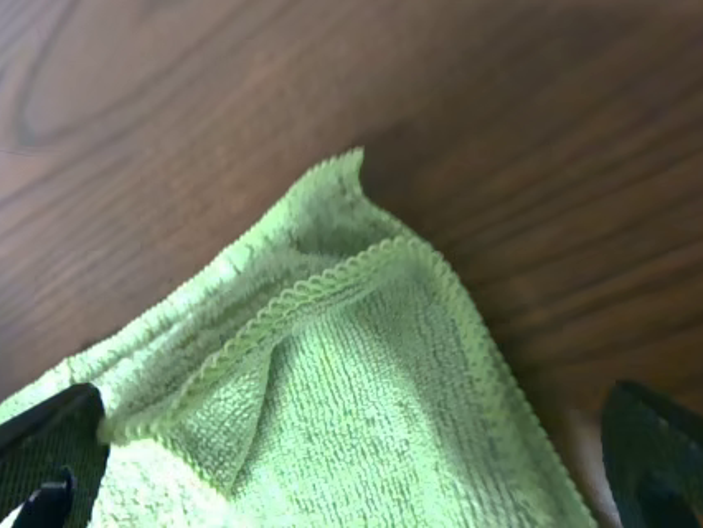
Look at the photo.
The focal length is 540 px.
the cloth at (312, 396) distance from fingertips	1.7 inches
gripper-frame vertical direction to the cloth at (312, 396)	down
